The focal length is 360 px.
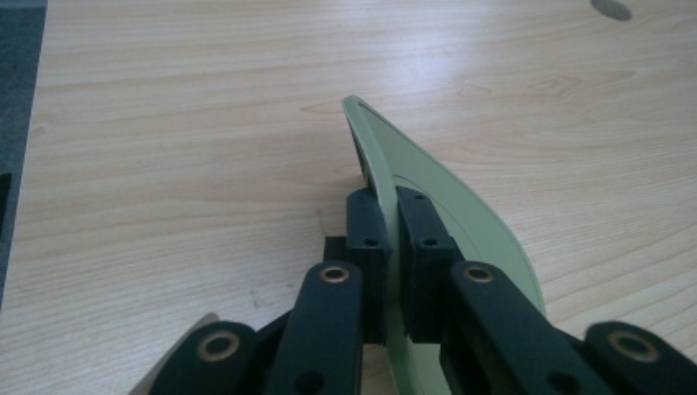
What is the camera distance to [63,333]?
0.156m

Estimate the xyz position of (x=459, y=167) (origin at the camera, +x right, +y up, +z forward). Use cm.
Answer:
(7.6, 2.0, 24.0)

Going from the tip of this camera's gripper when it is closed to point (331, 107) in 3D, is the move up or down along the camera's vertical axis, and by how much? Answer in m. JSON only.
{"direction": "up", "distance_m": 0.070}

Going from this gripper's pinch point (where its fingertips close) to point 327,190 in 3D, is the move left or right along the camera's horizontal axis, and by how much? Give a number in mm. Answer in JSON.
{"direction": "left", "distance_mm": 22}

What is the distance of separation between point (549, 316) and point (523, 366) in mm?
171

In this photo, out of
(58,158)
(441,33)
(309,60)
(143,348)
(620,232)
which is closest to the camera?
(143,348)

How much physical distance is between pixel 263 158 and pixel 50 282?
0.122 meters

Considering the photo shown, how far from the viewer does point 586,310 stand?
0.197 meters

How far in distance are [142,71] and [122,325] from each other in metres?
0.171

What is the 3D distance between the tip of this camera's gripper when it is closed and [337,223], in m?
0.094

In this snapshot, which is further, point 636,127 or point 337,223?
point 636,127

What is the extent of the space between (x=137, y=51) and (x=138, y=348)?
8.05 inches

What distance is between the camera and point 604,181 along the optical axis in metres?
0.253

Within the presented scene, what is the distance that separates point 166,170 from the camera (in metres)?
0.207

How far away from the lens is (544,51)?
13.12 inches

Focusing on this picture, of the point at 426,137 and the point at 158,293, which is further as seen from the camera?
the point at 426,137

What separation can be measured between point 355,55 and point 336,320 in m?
0.265

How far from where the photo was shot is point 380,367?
16.9cm

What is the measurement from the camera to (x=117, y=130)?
8.48 inches

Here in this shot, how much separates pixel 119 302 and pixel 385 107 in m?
0.201

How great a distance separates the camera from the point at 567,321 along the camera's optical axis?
19.2 centimetres

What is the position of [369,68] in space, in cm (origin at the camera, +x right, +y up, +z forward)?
(1.7, 10.2, 28.1)

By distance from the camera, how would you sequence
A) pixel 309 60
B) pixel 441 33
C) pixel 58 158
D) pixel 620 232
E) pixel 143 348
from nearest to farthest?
1. pixel 143 348
2. pixel 58 158
3. pixel 620 232
4. pixel 309 60
5. pixel 441 33

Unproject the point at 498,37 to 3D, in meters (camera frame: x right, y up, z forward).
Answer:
(0.144, 0.151, 0.334)

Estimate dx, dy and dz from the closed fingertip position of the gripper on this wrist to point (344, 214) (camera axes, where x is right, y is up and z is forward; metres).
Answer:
(-0.012, -0.004, 0.095)

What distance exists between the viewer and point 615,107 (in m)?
0.303

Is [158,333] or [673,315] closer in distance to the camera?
[158,333]
